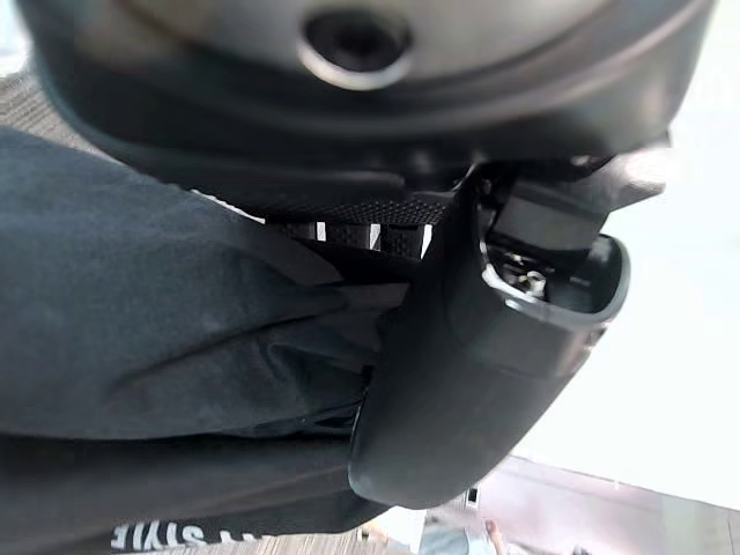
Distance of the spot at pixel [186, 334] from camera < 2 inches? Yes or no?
no
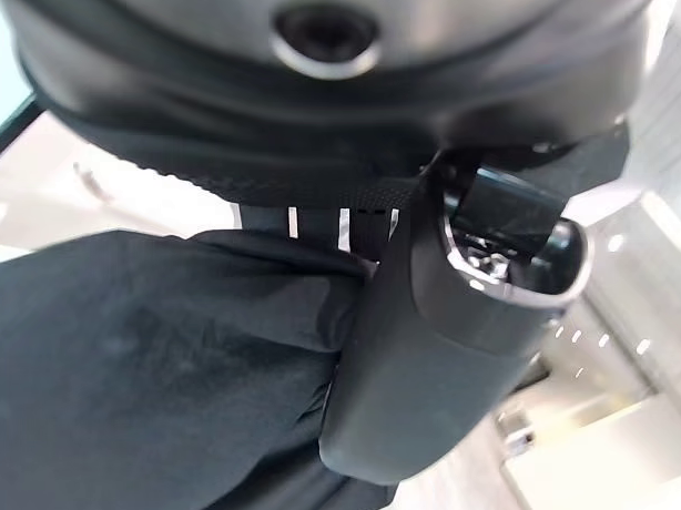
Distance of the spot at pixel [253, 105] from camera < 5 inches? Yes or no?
yes
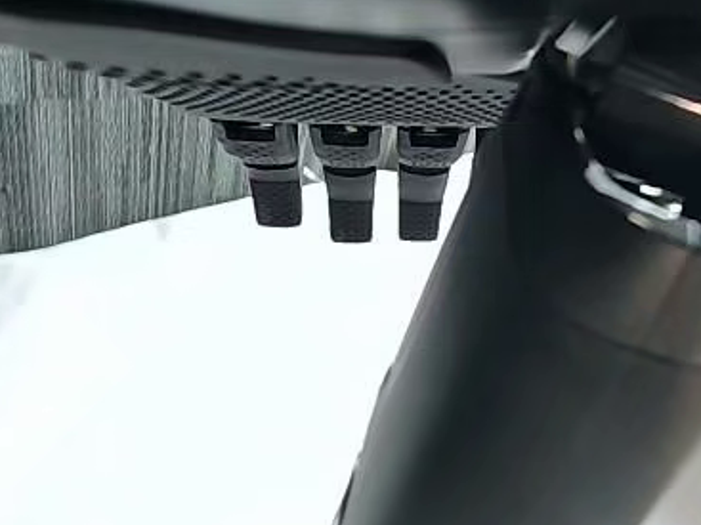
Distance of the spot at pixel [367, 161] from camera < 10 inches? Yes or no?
yes
